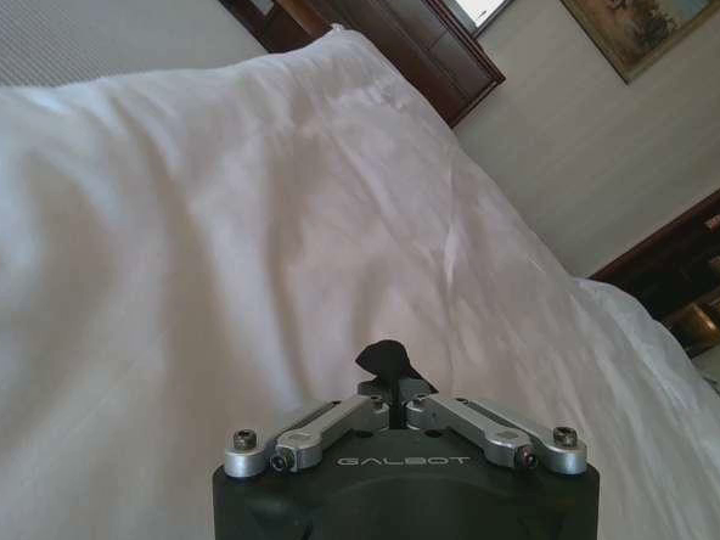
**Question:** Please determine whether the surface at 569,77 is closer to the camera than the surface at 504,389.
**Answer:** No.

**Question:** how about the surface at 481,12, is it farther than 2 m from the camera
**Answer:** Yes.

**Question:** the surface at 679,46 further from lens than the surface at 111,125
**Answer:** Yes.

